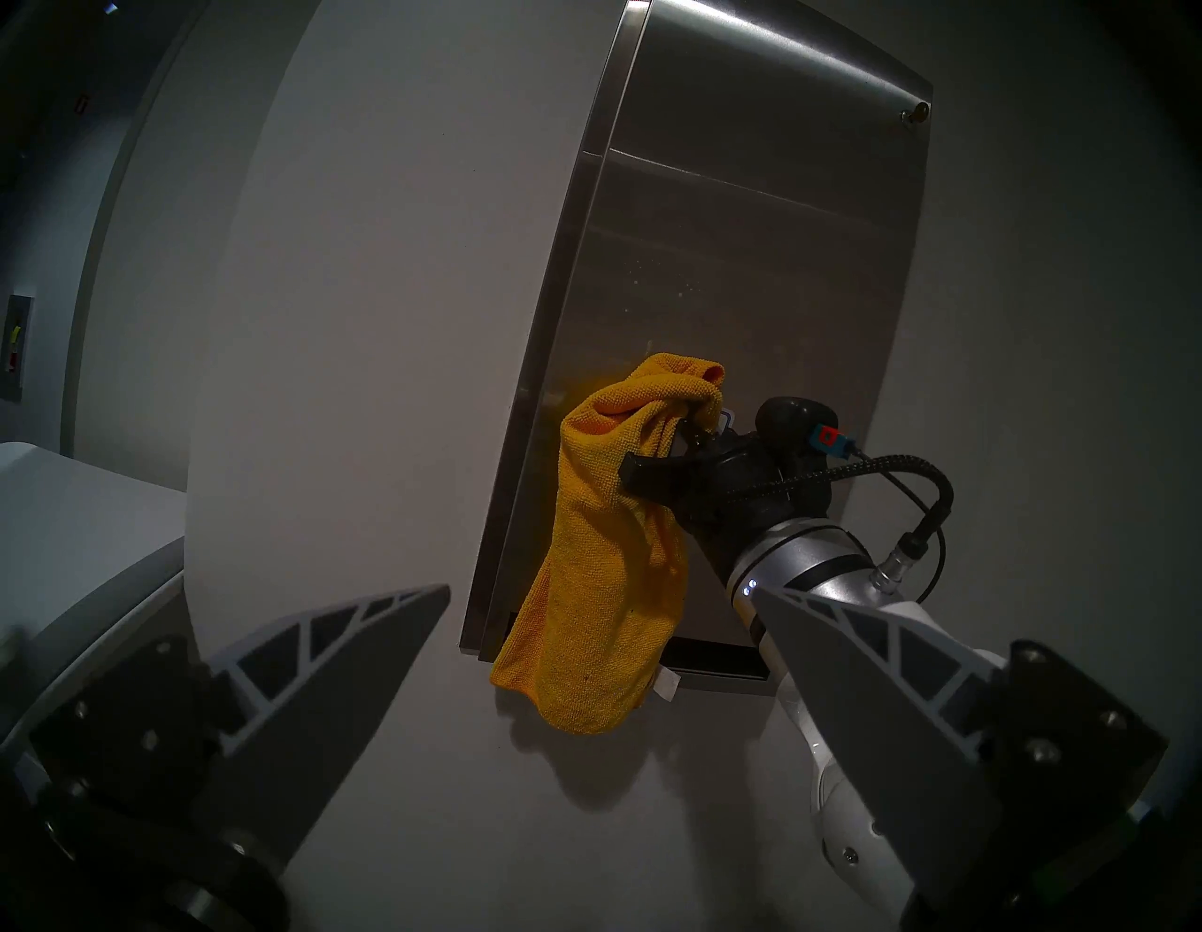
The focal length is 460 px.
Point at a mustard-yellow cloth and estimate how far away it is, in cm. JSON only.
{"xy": [598, 616], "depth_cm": 32.1}
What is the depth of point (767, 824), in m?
0.538
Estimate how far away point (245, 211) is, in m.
0.336
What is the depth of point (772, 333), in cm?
37.9
